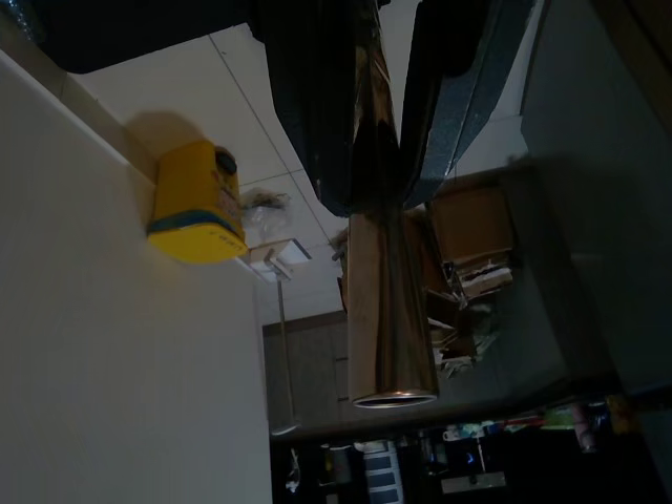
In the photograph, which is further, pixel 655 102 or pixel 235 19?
pixel 235 19

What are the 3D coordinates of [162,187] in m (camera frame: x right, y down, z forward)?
(-0.431, -0.183, 1.043)

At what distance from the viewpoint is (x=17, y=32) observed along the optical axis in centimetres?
76.6

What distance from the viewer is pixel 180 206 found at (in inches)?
39.18

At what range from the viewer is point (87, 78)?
2.858 ft

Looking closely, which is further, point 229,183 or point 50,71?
point 229,183

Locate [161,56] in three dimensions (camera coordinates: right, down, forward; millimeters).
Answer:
(-354, -418, 847)

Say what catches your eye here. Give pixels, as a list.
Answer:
- pole (390, 314)

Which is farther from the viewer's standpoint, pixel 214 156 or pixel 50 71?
pixel 214 156

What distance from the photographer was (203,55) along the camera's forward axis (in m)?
0.855

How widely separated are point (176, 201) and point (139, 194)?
0.318 ft

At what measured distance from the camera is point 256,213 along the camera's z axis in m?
1.290

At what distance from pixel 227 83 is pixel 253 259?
2.492 feet

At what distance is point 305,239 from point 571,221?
0.928 metres

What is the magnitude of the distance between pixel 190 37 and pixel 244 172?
0.428 metres

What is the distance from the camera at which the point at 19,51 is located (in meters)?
0.764

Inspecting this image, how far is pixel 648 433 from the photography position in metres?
0.835

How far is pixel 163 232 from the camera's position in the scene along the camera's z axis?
0.977 meters
